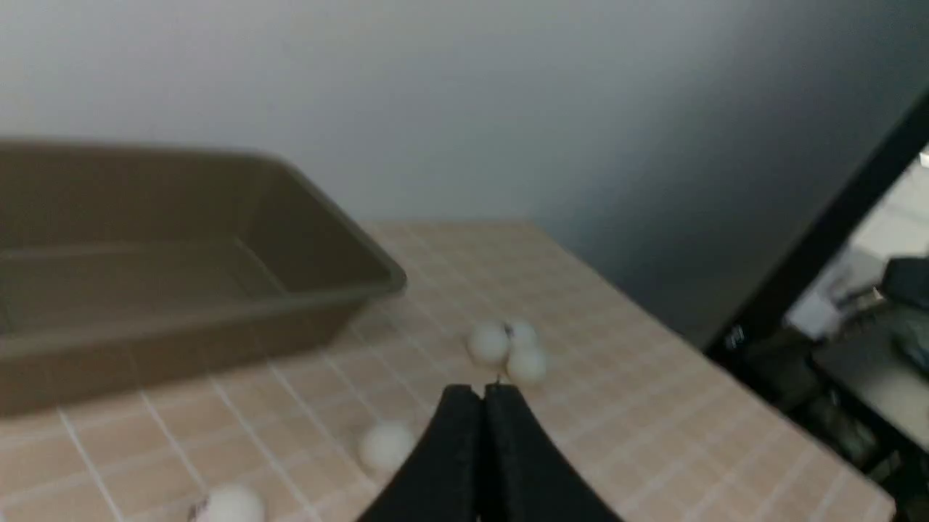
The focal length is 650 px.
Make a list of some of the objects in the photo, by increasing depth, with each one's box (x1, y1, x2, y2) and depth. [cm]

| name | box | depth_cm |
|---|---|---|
| white ball | [358, 422, 415, 473] | 46.7 |
| brown bin | [0, 143, 405, 360] | 53.4 |
| white ball | [507, 345, 547, 386] | 60.6 |
| white ball | [467, 322, 510, 366] | 61.4 |
| white ball | [507, 319, 539, 347] | 64.9 |

